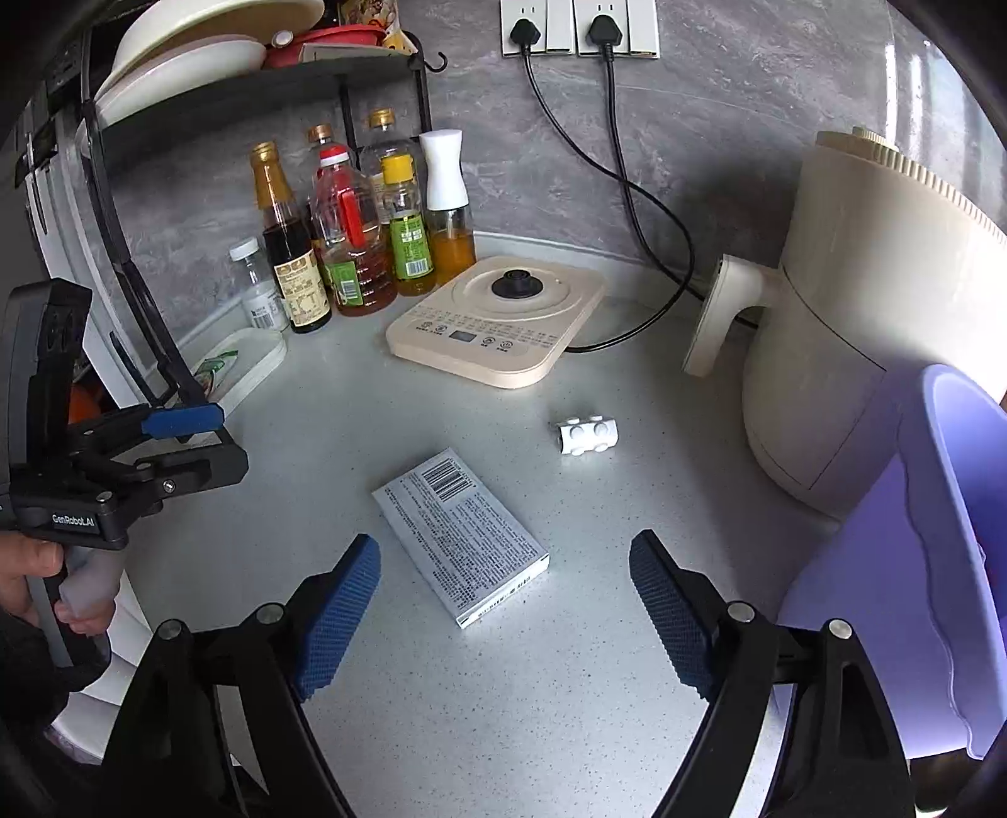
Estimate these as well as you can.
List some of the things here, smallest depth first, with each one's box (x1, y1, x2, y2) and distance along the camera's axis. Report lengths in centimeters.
- beige electric kettle base: [386, 256, 605, 389]; 36.4 cm
- white plastic tray: [196, 328, 287, 417]; 39.3 cm
- red-capped plastic bottle: [312, 145, 397, 316]; 40.1 cm
- white-capped clear bottle: [229, 237, 290, 332]; 40.7 cm
- white-capped clear bottle: [419, 130, 476, 286]; 42.9 cm
- yellow-capped bottle: [381, 155, 436, 296]; 44.3 cm

